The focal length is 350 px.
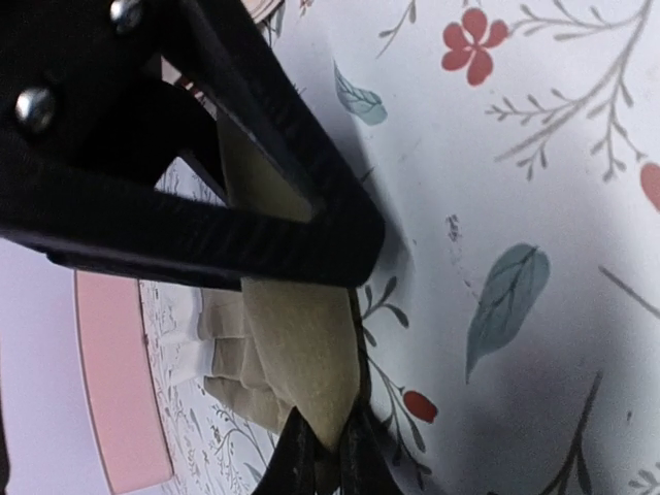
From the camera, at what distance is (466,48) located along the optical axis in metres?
0.067

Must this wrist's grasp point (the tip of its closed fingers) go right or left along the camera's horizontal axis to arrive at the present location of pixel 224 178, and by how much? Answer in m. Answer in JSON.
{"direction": "left", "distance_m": 0.031}

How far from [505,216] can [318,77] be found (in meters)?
0.078

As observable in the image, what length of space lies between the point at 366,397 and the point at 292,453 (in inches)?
1.22

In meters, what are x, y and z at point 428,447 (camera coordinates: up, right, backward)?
(-0.051, 0.025, -0.075)

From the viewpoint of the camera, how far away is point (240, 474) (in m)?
0.167

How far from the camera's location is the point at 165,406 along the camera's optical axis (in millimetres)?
312

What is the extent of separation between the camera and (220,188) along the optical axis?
0.105m

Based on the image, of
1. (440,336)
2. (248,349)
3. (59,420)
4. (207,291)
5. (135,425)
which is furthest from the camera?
(59,420)

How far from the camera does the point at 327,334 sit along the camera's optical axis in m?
0.086

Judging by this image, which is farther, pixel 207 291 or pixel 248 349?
pixel 207 291

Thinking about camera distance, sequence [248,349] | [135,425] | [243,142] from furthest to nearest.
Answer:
[135,425]
[248,349]
[243,142]

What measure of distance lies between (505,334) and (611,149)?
1.60 inches

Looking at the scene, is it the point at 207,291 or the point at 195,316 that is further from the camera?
the point at 195,316

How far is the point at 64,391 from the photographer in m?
0.437

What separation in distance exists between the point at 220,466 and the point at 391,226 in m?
0.206

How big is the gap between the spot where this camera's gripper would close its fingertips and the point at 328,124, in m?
0.089

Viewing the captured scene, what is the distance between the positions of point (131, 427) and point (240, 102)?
398mm

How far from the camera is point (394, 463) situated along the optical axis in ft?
0.273

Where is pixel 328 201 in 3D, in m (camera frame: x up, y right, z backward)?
(0.008, 0.000, -0.065)

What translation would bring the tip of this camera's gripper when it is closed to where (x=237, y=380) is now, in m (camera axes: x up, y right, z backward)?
(-0.010, -0.041, -0.053)

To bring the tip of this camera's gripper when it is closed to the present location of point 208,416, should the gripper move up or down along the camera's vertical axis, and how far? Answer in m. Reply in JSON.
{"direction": "down", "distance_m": 0.060}

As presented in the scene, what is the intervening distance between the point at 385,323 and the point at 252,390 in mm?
76

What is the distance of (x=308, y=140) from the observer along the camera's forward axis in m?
0.063

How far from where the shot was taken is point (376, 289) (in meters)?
0.090

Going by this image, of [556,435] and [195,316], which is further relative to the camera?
[195,316]

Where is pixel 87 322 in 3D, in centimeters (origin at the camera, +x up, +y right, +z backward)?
(-8.9, -26.8, -32.3)
